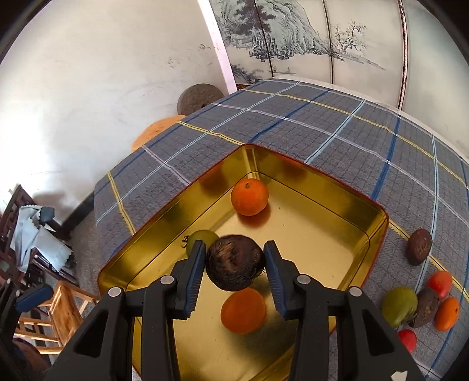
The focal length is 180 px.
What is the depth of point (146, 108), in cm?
123.8
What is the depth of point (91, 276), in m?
0.915
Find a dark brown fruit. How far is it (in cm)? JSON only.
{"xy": [234, 262], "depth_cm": 9.5}
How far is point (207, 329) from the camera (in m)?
0.133
